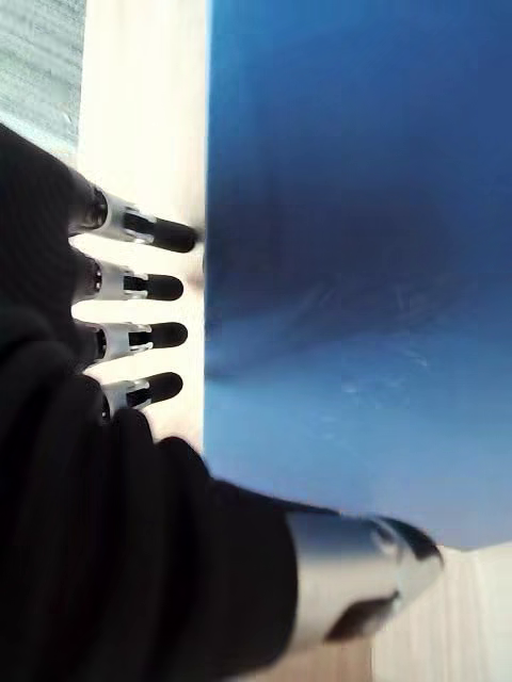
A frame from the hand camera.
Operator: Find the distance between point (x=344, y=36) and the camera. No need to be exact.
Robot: From the lens, point (x=344, y=36) is about 0.13 m away.
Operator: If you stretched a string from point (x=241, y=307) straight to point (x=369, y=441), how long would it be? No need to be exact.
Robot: The straight-line distance between point (x=241, y=307) and point (x=369, y=441) is 0.09 m.
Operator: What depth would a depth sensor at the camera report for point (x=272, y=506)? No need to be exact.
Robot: The distance between the camera and point (x=272, y=506) comes out to 0.07 m.
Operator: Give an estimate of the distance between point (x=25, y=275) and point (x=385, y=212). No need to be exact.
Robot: The distance of point (x=25, y=275) from point (x=385, y=212) is about 0.13 m.
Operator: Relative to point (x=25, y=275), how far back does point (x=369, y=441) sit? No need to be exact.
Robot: Relative to point (x=25, y=275), point (x=369, y=441) is further back by 0.10 m.
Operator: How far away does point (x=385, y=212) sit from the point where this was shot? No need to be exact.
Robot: The camera depth at point (x=385, y=212) is 0.14 m.
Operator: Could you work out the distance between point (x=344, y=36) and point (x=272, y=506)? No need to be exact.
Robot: Point (x=272, y=506) lies at a distance from point (x=344, y=36) of about 0.17 m.
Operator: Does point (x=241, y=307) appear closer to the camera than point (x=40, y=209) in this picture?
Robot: no
